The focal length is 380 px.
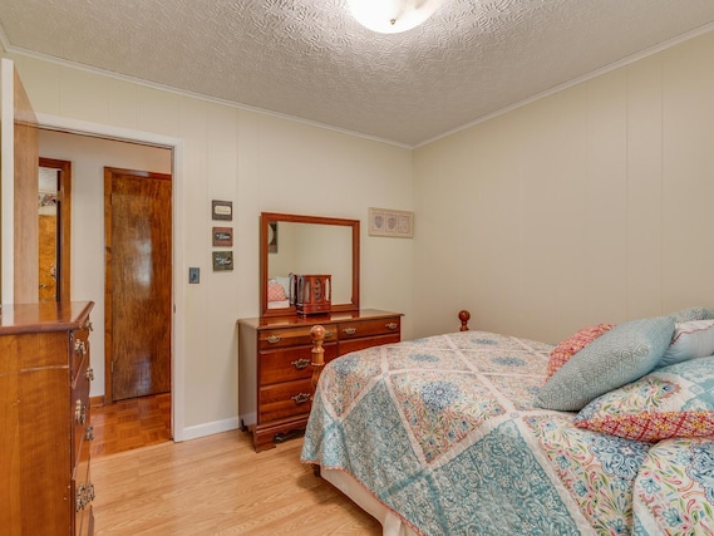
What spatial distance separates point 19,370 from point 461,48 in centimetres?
247

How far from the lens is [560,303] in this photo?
2741 millimetres

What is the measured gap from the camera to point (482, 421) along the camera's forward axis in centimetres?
135

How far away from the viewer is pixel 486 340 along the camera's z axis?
2449 mm

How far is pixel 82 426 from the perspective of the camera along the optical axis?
1244mm

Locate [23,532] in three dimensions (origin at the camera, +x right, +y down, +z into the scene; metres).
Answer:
(-0.88, 0.69, 0.97)

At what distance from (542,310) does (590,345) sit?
5.05 feet

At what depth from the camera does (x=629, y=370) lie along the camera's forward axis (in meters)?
1.21

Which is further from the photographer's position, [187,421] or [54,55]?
[187,421]

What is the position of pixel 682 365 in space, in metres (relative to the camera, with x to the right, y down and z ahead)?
(1.00, 0.30, 1.20)

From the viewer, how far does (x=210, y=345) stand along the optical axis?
2835 millimetres

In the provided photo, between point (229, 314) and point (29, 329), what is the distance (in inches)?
77.3

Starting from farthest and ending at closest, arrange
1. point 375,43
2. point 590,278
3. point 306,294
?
point 306,294, point 590,278, point 375,43

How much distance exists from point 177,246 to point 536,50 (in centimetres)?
265

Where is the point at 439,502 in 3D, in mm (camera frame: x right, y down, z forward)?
(306, 873, 1417)

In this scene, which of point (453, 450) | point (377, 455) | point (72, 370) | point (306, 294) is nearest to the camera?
point (72, 370)

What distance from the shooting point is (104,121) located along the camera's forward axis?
2442 millimetres

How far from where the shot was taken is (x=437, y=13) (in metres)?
1.91

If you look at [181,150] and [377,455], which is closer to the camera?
[377,455]

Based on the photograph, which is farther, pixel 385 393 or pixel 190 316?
pixel 190 316

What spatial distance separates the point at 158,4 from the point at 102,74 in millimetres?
932

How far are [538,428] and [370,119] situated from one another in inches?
108

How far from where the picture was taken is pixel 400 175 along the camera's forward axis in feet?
12.8
